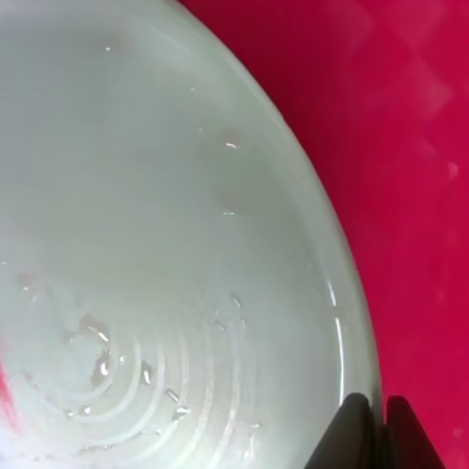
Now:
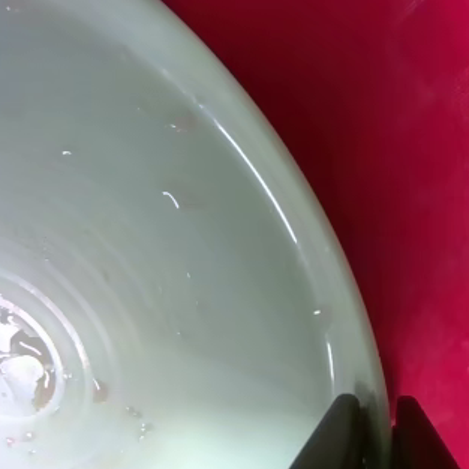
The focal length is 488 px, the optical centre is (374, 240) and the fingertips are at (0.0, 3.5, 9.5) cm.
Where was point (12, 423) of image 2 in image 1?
[73, 397]
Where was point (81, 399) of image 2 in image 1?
[130, 379]
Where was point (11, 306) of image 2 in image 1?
[83, 295]
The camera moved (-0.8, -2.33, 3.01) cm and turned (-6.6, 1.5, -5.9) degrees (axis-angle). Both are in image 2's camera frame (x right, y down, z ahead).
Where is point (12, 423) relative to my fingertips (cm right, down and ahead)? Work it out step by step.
Match in image 1: (73, 397)
Lens distortion: small
With the camera's turn undone = (73, 397) rotated by (6.6, -1.5, 5.9) degrees = (52, 307)
Disparity in y = 307 - 423 = -116 px
Pixels from centre = 307 - 240 = 67 px
Depth = (focal length · move down - pixels from centre · move ahead) / disparity = (488 · (-2.33) - 67 · 3.01) / (-116) = (-1137.04 - 201.67) / (-116) = -1338.71 / (-116) = 11.5 cm
Right of the camera = (x - centre x) · depth / focal length = (12 - 374) · 11.5 / 488 = -8.5 cm
Down from the camera = (y - centre y) · depth / focal length = (423 - 240) · 11.5 / 488 = 4.3 cm
Offset = (right, down, depth) - fingertips = (-8.5, 4.3, 11.5) - (0.0, 3.5, 9.5) = (-8.5, 0.8, 2.0) cm
Between the fingers? no
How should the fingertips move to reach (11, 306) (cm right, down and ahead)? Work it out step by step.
Match in image 1: (83, 295)
Lens distortion: small
With the camera's turn undone = (83, 295) rotated by (6.6, -1.5, 5.9) degrees = (65, 208)
Disparity in y = 208 - 306 = -98 px
Pixels from centre = 208 - 240 = -32 px
Depth = (focal length · move down - pixels from centre · move ahead) / disparity = (488 · (-2.33) - (-32) · 3.01) / (-98) = (-1137.04 - (-96.32)) / (-98) = -1040.72 / (-98) = 10.6 cm
Right of the camera = (x - centre x) · depth / focal length = (11 - 374) · 10.6 / 488 = -7.9 cm
Down from the camera = (y - centre y) · depth / focal length = (306 - 240) · 10.6 / 488 = 1.4 cm
Offset = (right, down, depth) - fingertips = (-7.9, 1.4, 10.6) - (0.0, 3.5, 9.5) = (-7.9, -2.1, 1.1) cm
Between the fingers? no
